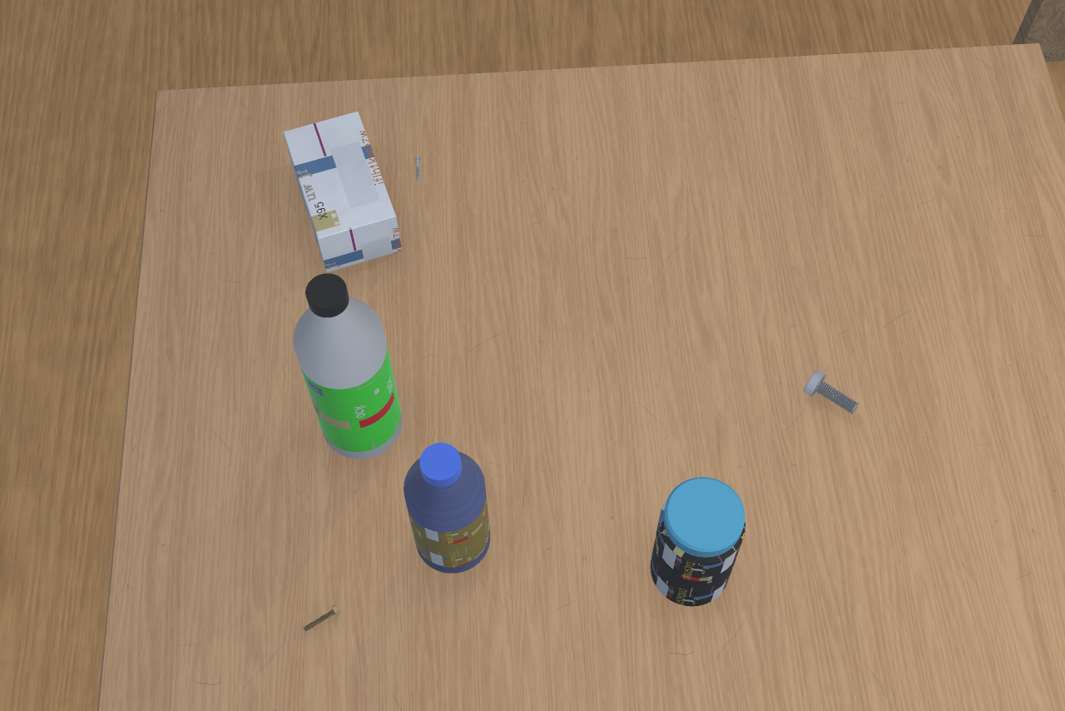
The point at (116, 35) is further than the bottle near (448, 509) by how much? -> about 1.552 m
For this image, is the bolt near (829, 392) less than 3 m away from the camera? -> yes
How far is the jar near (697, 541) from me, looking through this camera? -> about 0.973 m
